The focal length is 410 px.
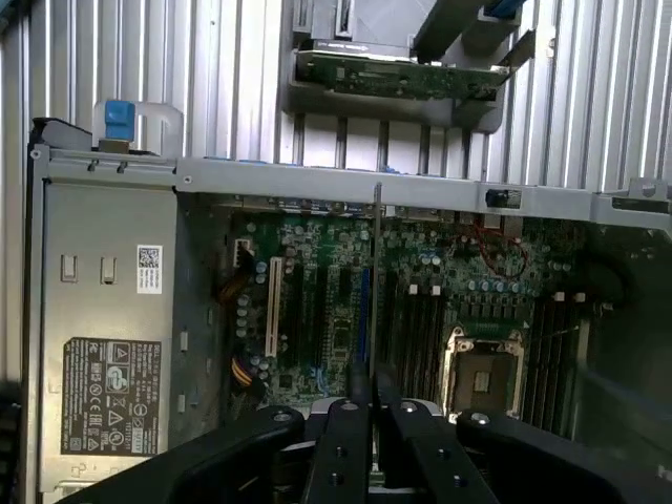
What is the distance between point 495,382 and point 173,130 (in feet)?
1.14

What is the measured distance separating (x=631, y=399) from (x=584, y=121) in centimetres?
25.7

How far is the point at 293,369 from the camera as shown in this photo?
37.6 cm

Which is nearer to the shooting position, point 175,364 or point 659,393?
point 175,364

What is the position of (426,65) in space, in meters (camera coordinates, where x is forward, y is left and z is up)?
(0.301, -0.067, 0.140)

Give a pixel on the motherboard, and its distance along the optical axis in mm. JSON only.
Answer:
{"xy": [421, 305], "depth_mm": 375}

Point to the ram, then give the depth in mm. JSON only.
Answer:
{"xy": [411, 328], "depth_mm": 377}

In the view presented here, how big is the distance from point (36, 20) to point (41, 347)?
31.0 cm

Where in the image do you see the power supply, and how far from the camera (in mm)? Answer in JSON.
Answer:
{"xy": [101, 336], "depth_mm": 216}

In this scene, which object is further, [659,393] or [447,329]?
[447,329]

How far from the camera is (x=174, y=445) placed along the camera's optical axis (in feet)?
0.79

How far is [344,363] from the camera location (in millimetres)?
378

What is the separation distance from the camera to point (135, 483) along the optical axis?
0.245 ft

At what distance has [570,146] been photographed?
399mm

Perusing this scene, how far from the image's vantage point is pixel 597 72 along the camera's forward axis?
397 mm

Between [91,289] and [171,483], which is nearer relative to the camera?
[171,483]

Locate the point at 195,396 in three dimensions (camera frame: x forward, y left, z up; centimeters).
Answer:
(28.2, 9.5, -9.6)

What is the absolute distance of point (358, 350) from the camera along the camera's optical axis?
37.4 centimetres

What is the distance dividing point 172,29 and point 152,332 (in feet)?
0.94

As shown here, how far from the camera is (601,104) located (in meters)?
0.40
